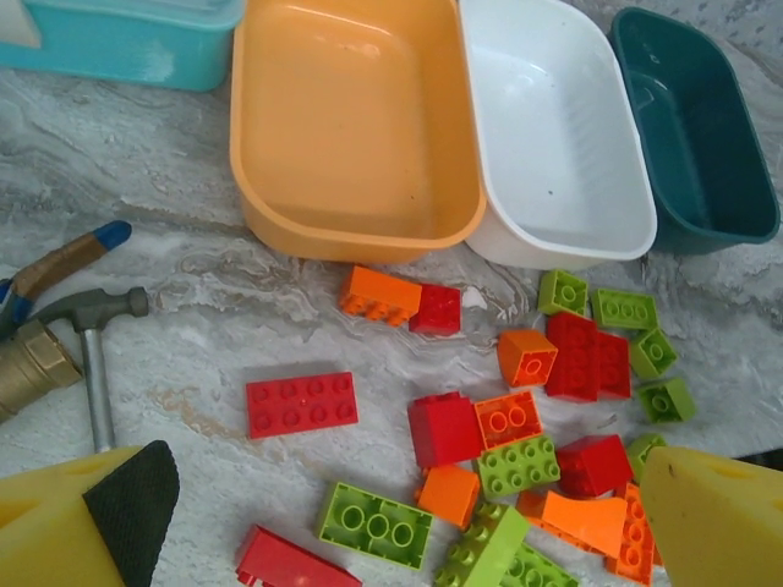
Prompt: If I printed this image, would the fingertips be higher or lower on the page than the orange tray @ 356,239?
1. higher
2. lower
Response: 2.

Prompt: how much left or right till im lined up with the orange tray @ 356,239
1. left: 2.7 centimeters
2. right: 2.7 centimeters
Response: 1.

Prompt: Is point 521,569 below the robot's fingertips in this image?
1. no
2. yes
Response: 2.

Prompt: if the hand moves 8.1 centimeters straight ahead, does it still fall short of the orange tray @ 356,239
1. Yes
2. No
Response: 1.

